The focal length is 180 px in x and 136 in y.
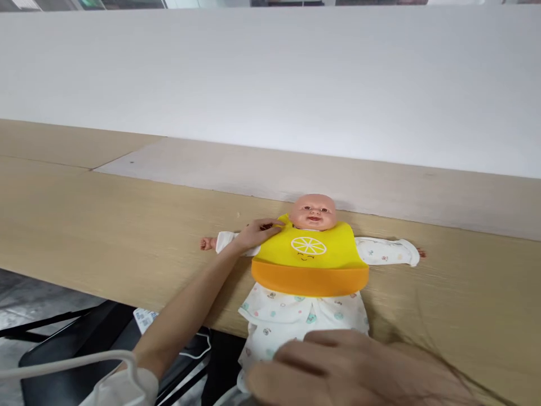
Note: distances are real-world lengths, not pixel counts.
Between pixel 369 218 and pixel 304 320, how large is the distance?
37.1 centimetres

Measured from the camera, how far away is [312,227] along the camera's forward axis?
0.372m

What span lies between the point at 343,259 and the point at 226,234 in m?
0.275

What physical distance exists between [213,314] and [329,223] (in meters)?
0.317

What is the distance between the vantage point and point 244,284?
37.8cm

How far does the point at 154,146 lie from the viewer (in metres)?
0.886

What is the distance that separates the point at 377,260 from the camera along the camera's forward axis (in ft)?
1.167

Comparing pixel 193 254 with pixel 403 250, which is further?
pixel 193 254

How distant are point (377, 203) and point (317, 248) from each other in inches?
12.67

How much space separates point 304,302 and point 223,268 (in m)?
0.167

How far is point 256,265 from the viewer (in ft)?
1.105

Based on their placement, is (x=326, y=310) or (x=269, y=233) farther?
(x=269, y=233)

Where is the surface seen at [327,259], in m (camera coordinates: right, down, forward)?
(0.109, 0.143, 0.320)

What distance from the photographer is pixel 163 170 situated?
732mm

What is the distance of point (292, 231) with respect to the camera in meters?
0.407

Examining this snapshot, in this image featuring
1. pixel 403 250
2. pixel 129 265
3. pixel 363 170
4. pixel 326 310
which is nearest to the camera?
pixel 326 310

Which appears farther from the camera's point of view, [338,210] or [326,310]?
[338,210]

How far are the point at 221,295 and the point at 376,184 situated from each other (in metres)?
0.600

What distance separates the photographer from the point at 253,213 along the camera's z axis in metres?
0.524

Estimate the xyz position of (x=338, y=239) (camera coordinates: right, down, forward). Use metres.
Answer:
(0.149, 0.104, 0.364)

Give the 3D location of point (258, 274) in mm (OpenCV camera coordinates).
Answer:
(-21, 169, 320)

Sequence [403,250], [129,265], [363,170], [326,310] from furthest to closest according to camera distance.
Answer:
[363,170] → [129,265] → [403,250] → [326,310]

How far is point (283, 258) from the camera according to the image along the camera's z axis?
336 millimetres
